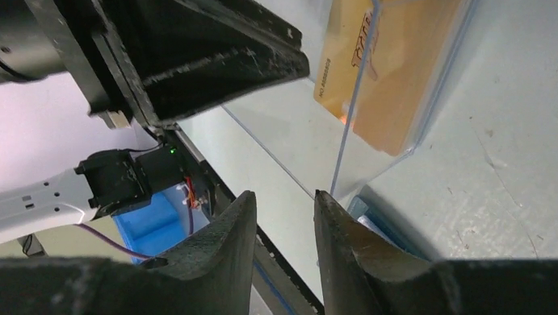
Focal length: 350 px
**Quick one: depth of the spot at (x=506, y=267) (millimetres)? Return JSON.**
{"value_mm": 33}

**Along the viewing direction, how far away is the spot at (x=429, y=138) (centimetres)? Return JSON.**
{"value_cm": 16.9}

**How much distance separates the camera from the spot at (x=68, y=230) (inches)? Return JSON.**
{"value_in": 34.3}

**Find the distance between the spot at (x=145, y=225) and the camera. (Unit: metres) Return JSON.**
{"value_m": 0.741}

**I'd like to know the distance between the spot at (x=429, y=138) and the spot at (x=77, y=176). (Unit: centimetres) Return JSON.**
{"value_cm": 43.4}

